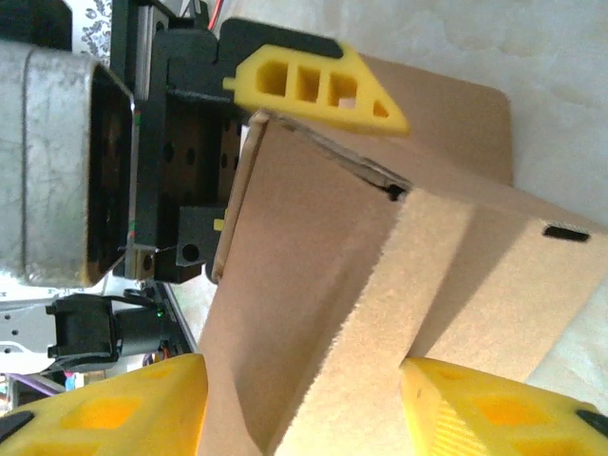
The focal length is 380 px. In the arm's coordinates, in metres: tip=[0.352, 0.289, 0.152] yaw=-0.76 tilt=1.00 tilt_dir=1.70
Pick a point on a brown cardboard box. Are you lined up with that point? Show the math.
Brown cardboard box: pixel (349, 275)
Spot straight below the gripper: (306, 373)
Gap right in the image: about 0.023 m
Gap up in the image: about 0.024 m
Image right, in the arm's axes = (cos(yaw), sin(yaw)) = (cos(-0.76), sin(-0.76)) = (0.725, -0.689)
Image up, in the arm's axes = (-sin(yaw), cos(yaw)) = (0.689, 0.725)
Move = gap right * image right + gap up * image up = 0.023 * (0.725, -0.689) + 0.024 * (0.689, 0.725) = (0.033, 0.002) m
Target = tip + move = (0.352, 0.289) + (0.033, 0.002) = (0.385, 0.291) m
Length of the move = sqrt(0.033^2 + 0.002^2) = 0.033 m
Lined up (within 0.02 m)? 0.033 >= 0.02, so no
